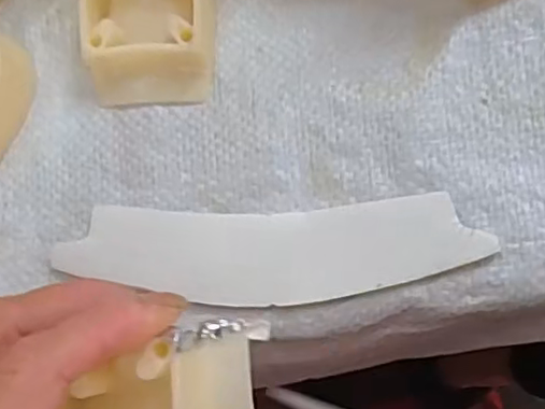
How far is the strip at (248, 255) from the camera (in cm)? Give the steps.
Edge pixels: (51, 264), (498, 244)
True size ≈ 16.3 cm
Size in the image = √((498 - 51)² + (264 - 244)²) = 447 px
Focal length ≈ 660 px
Depth = focal length · true size / size in the image = 660 · 16.3 / 447 = 24.1 cm
